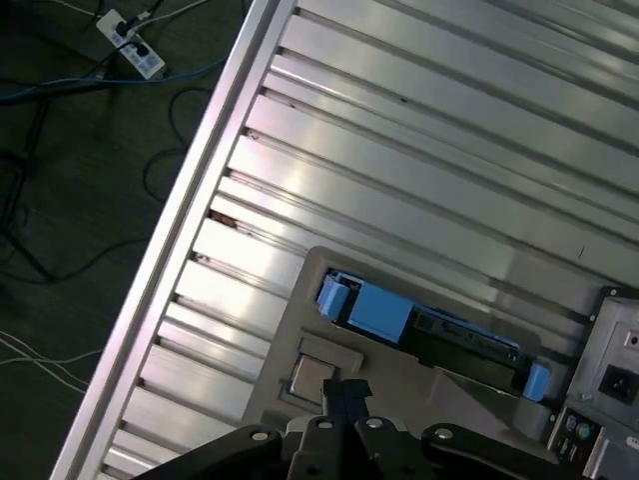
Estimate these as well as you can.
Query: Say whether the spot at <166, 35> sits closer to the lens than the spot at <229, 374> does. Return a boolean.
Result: false
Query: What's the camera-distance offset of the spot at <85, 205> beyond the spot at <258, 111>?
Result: 32.5 inches
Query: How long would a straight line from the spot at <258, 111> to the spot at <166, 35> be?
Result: 42.5 inches
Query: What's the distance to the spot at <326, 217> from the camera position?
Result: 13.9 inches
